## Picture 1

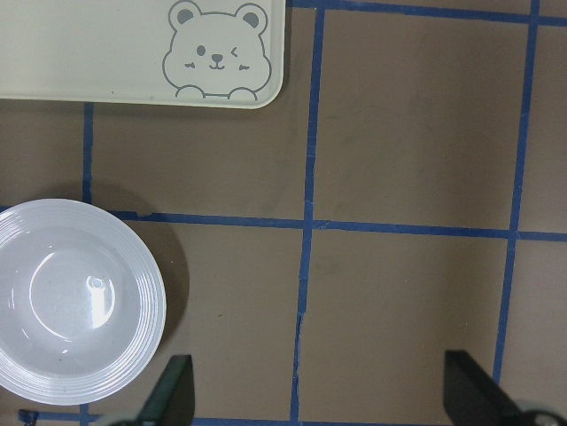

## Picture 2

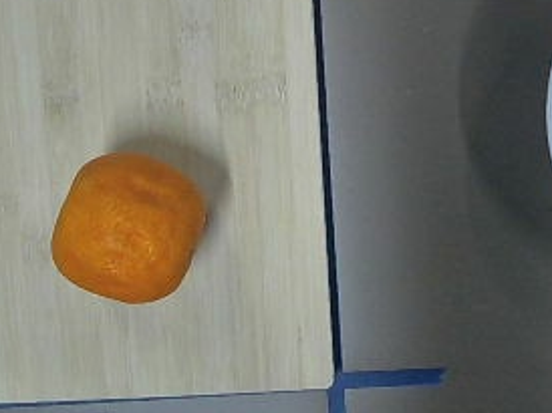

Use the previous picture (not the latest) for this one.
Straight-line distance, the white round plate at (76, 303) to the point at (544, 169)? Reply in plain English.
distance from the white round plate at (76, 303) to the point at (544, 169) is roughly 21.6 inches
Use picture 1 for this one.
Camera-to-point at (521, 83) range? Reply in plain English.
The z-distance from the camera to the point at (521, 83) is 17.9 inches.
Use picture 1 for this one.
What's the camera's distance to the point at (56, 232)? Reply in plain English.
From the lens, the point at (56, 232) is about 17.0 inches away.
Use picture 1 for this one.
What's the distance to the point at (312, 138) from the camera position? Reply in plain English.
The camera is separated from the point at (312, 138) by 17.9 inches.
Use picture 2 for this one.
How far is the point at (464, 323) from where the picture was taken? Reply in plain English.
The point at (464, 323) lies at roughly 21.1 inches from the camera.
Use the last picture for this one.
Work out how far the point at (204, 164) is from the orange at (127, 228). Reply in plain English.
The direct distance between the point at (204, 164) and the orange at (127, 228) works out to 3.0 inches.
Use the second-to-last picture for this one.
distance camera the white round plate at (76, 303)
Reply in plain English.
From where the picture was taken, the white round plate at (76, 303) is about 18.1 inches away.
